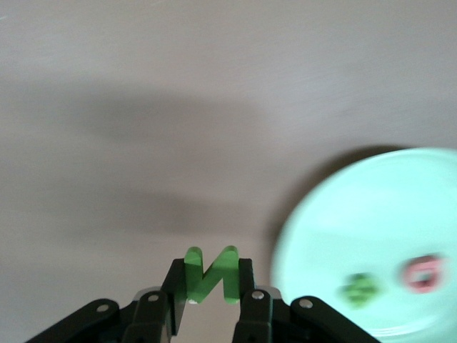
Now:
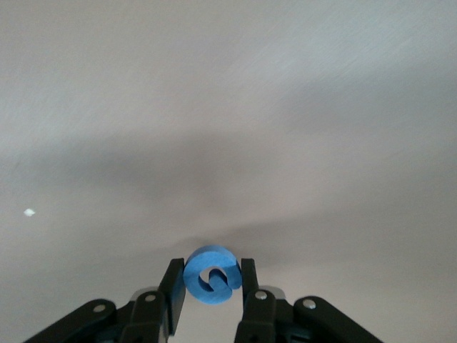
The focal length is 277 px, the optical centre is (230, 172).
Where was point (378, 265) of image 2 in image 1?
hidden
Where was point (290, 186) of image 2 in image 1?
[84, 234]
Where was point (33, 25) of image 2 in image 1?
out of view
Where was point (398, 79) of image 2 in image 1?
[173, 195]
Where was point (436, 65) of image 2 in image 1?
[200, 196]
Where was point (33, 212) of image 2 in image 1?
out of view
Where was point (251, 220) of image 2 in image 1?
[53, 247]
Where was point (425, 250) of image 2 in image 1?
hidden
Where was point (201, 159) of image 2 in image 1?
[27, 194]
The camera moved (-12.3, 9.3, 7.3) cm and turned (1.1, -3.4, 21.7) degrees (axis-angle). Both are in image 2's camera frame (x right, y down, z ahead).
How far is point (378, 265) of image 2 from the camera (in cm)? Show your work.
In image 1: hidden, so can't triangulate
Depth ≈ 18.9 cm
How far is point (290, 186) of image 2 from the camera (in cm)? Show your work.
In image 1: (84, 234)
Lens distortion: small
With the camera's turn undone = (84, 234) rotated by (-1.1, 3.4, -21.7) degrees = (136, 284)
Shift in x = 136 - 290 = -154 px
Pixels from centre = 136 - 230 = -94 px
Depth = (focal length * move right - pixels from centre * move ahead) / shift = (277 * (-12.3) - (-94) * 7.3) / (-154) = (-3407.1 - (-686.2)) / (-154) = -2720.9 / (-154) = 17.7 cm
